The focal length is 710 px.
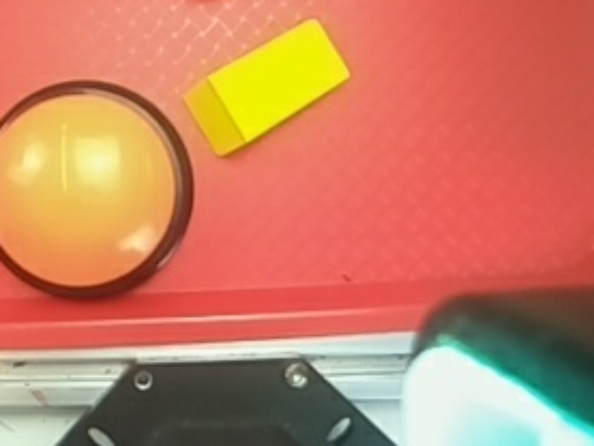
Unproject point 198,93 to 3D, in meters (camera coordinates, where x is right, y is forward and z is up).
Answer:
(-0.039, 0.283, 0.052)

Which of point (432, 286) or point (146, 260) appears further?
point (432, 286)

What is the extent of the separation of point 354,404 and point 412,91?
0.132m

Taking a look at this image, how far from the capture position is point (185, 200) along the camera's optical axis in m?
0.277

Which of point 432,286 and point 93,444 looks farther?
point 432,286

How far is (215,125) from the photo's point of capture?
28.5cm

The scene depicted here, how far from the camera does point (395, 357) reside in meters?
0.307

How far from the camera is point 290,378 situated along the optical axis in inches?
11.19

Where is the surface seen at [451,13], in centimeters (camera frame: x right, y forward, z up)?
(6.8, 31.7, 9.1)

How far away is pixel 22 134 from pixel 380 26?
159 mm

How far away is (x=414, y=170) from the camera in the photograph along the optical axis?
0.315 metres

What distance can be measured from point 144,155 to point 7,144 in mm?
52

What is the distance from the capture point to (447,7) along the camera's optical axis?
317 mm

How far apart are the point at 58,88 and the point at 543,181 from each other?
211mm

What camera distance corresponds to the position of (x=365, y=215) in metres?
0.310

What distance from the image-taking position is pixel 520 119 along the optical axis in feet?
1.066

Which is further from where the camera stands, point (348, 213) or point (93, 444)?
point (348, 213)

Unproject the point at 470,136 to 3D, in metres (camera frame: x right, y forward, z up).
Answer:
(0.075, 0.320, 0.037)

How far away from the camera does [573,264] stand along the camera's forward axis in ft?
1.085

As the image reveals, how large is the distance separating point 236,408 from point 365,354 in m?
0.059

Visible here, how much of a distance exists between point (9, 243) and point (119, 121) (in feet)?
0.201
